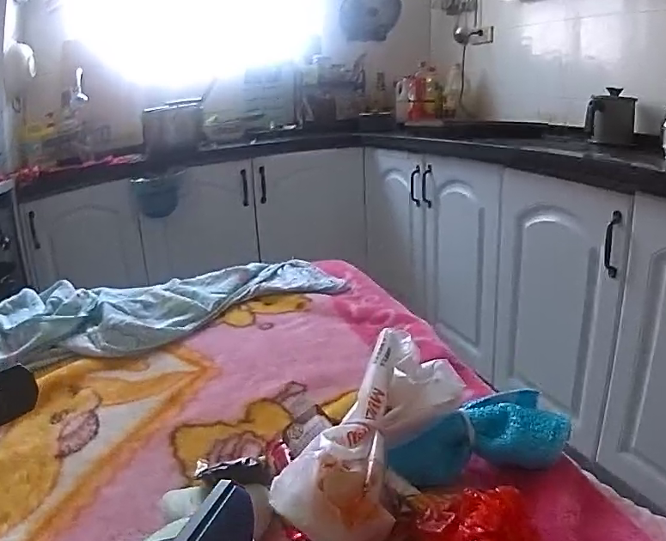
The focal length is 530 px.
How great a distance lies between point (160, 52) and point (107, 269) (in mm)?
956

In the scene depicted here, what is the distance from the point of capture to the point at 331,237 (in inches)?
77.77

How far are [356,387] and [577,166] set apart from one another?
685 mm

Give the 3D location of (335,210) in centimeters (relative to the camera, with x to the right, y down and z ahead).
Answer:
(0.5, -22.0, 195.5)

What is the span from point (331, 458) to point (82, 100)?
1883 mm

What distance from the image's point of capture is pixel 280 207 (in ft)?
6.193

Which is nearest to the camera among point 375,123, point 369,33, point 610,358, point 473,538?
point 473,538

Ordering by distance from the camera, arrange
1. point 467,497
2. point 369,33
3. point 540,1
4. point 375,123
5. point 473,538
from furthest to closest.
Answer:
point 369,33, point 375,123, point 540,1, point 467,497, point 473,538

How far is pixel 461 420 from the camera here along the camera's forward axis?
1.188 feet

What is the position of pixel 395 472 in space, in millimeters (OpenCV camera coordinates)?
(40, 140, 346)

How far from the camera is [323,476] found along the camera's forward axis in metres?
0.253

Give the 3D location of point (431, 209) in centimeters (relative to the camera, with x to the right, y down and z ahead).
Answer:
(28.5, -18.2, 152.8)

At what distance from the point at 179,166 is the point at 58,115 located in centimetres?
72.2

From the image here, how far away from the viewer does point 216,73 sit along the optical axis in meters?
2.154

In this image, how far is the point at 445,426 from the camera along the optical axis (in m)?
0.357

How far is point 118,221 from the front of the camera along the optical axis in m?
1.697

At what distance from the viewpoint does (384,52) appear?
93.19 inches

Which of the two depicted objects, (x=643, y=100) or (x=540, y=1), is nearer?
(x=643, y=100)

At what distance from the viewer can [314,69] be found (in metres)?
2.288

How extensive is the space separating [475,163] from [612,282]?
1.684 ft

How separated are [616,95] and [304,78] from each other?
139.5 centimetres

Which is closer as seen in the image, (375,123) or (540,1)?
(540,1)

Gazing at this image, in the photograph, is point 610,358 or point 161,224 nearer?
point 610,358
